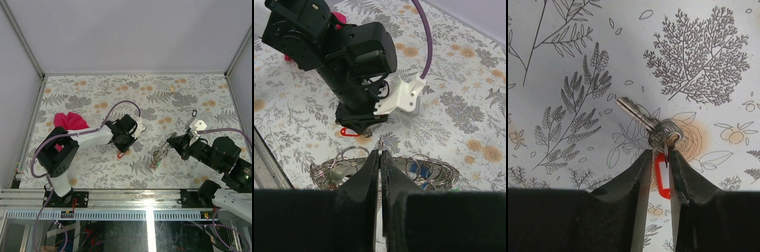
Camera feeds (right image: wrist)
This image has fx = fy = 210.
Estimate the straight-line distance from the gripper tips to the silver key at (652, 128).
I'd put it at 2.0 cm.

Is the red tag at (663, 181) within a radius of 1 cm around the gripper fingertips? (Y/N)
N.

